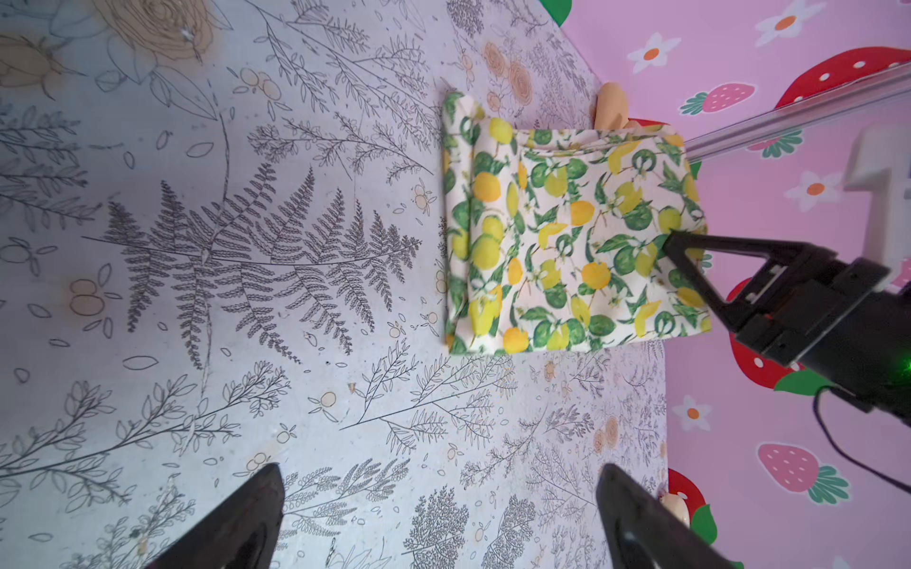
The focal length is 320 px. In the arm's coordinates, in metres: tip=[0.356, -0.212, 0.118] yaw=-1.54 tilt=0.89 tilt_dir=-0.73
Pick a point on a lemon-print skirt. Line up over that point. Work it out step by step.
Lemon-print skirt: at (568, 235)
Where the gripper would land: (311, 418)
Gap right in the picture ≈ 0.181 m
Gap up in the picture ≈ 0.119 m
Picture right, in the arm's axes = (cos(yaw), sin(yaw)) = (cos(-1.54), sin(-1.54)) = (0.031, -1.000)
Picture up, in the arm's axes = (-sin(yaw), cos(yaw)) = (1.000, 0.031)
Move = gap right * picture right + gap up * picture up = 0.181 * (0.031, -1.000) + 0.119 * (1.000, 0.031) = (0.125, -0.177) m
Target = tip + move = (0.356, -0.212) + (0.125, -0.177) = (0.481, -0.389) m
Distance to move = sqrt(0.125^2 + (-0.177)^2) = 0.217 m
Lined up already (within 0.02 m)? 0.217 >= 0.02, so no
